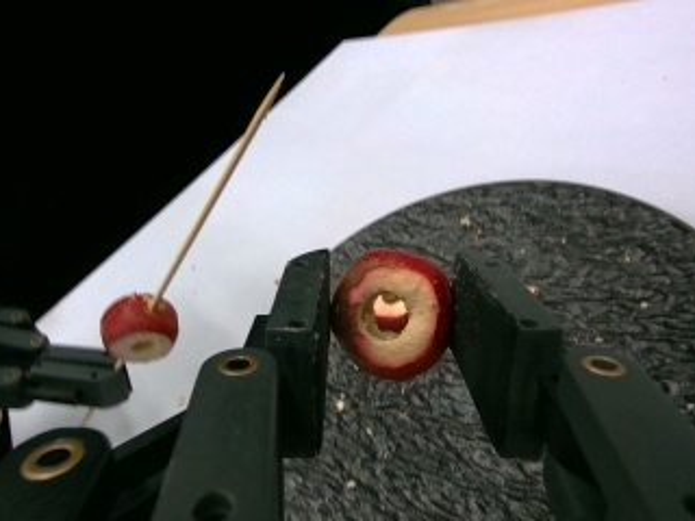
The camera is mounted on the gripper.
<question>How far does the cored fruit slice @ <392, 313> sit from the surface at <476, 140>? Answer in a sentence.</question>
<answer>Measured in 3D, the distance from the surface at <476, 140> to the cored fruit slice @ <392, 313> is 9.6 inches.</answer>
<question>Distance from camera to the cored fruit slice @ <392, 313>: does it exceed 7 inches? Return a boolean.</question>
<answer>false</answer>
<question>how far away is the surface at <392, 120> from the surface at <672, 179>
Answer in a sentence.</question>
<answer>Between the surface at <672, 179> and the surface at <392, 120>, the distance is 8.7 inches.</answer>
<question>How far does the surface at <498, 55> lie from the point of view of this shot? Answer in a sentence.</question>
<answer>The depth at the surface at <498, 55> is 14.4 inches.</answer>
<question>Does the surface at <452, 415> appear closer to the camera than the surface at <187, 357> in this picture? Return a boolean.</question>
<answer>true</answer>
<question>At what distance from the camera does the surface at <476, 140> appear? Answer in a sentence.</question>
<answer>From the lens, the surface at <476, 140> is about 11.9 inches away.</answer>
